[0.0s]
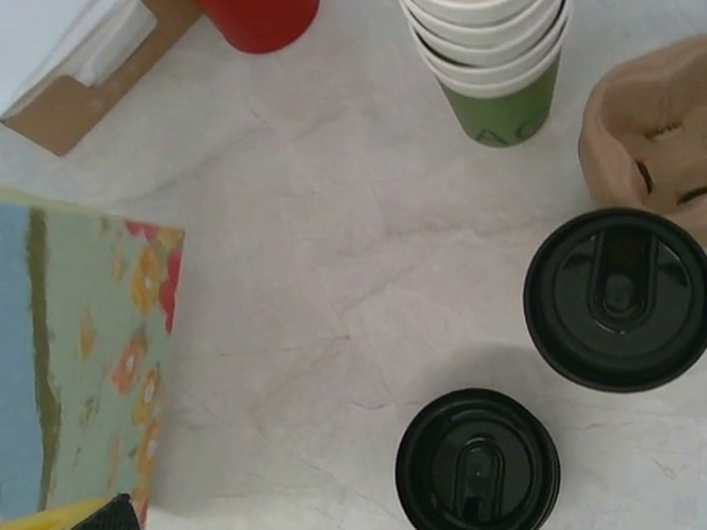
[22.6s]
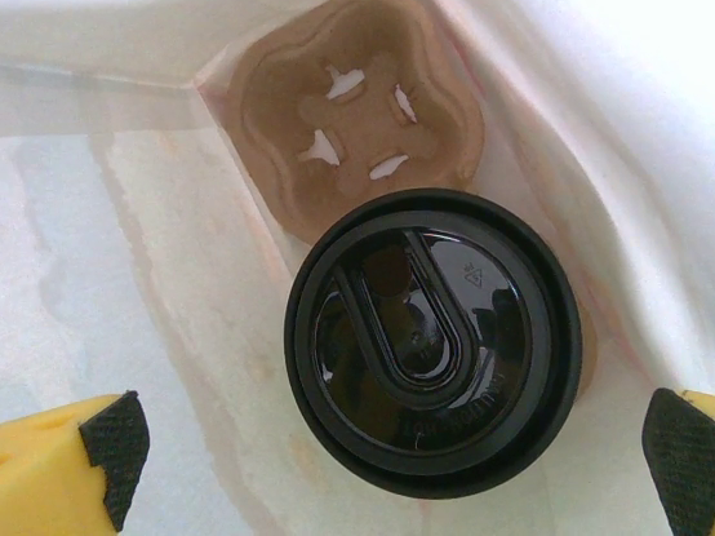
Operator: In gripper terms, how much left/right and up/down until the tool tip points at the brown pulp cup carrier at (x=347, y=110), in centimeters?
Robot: left: 2.2 / up: 1.3
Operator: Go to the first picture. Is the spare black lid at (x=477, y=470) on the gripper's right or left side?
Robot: right
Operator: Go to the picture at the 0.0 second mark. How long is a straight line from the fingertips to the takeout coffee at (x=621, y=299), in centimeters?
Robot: 20.2
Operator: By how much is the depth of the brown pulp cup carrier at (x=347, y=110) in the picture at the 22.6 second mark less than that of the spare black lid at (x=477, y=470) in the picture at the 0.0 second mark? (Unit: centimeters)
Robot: 8.7
